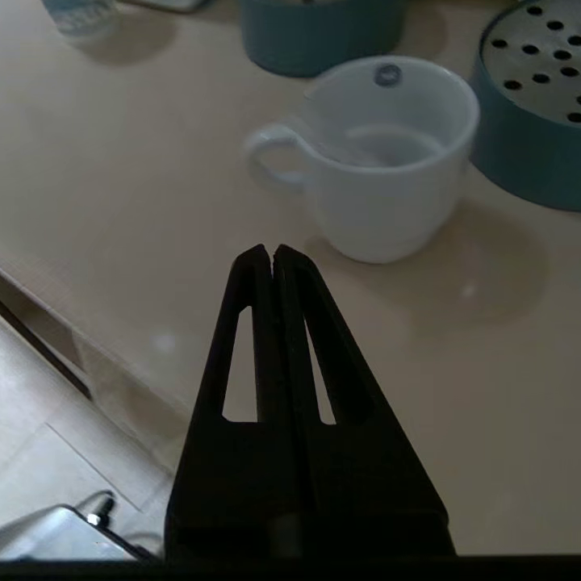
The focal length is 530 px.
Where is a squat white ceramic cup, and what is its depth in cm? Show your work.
Pixel: (397, 106)
Opposite edges: (314, 216), (446, 69)
Apparent span = sqrt((446 - 314)^2 + (216 - 69)^2) = 198 px
Physical span: about 8.6 cm
Depth = focal length * physical span / apparent span = 530 * 8.6 / 198 = 23.0 cm
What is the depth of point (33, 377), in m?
1.317
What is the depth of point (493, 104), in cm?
26.4
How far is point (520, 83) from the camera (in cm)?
26.0
